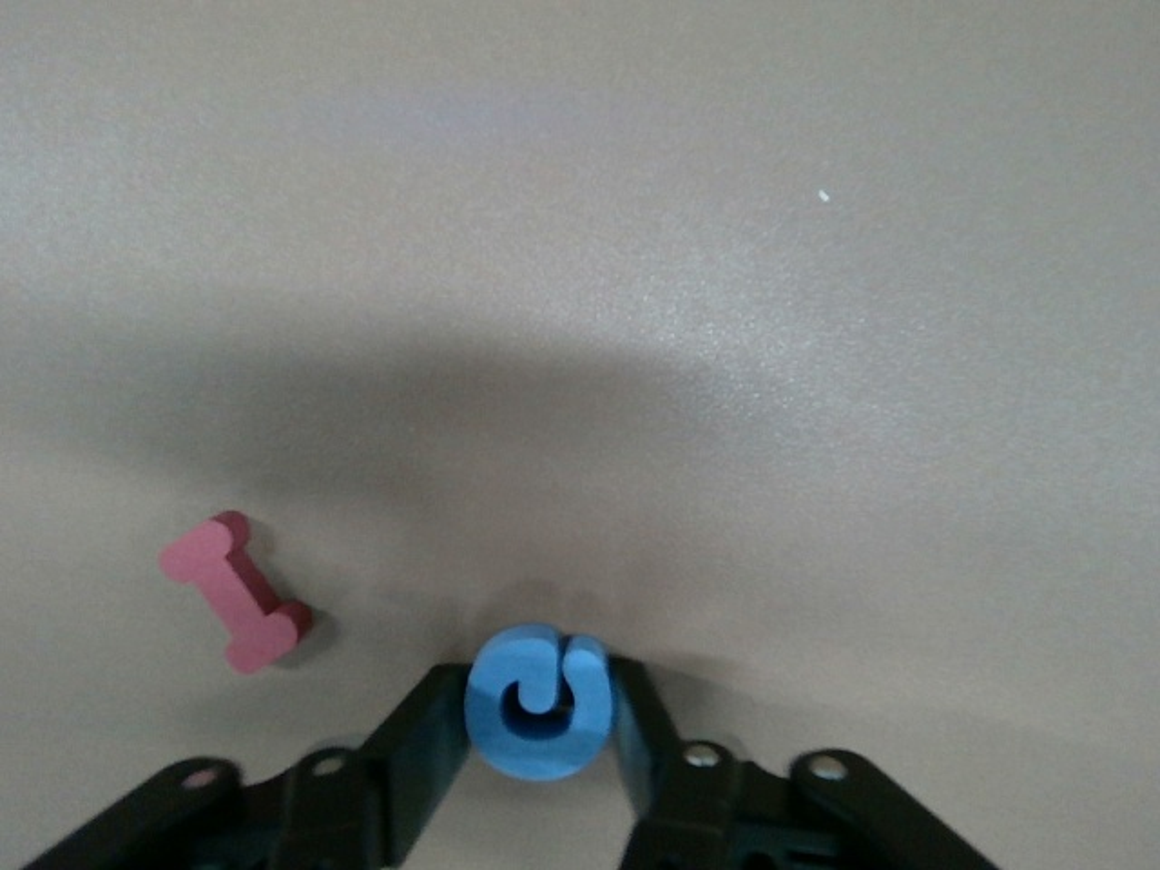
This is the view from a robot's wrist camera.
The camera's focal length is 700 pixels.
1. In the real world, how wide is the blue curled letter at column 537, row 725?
2.9 centimeters
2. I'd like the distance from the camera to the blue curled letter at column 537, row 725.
13.9 centimeters
